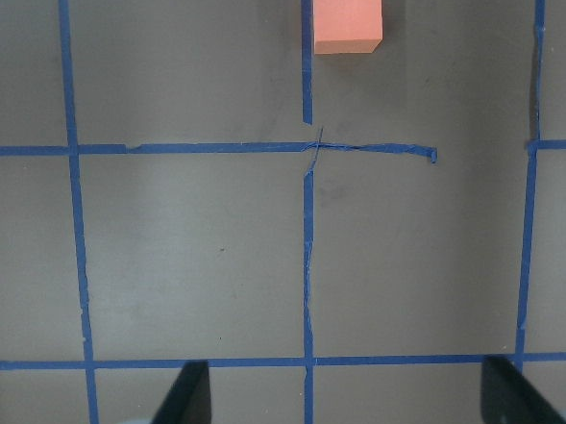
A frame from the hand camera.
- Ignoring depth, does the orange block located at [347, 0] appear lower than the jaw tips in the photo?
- Nope.
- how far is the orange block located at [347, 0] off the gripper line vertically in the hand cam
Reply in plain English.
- Relative to where the jaws point in the wrist view, the orange block located at [347, 0] is 21.6 centimetres up.
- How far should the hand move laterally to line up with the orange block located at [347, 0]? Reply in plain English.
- The lateral shift required before the jaws line up with the orange block located at [347, 0] is 1.9 centimetres right.
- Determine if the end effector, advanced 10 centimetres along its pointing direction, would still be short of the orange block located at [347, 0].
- yep
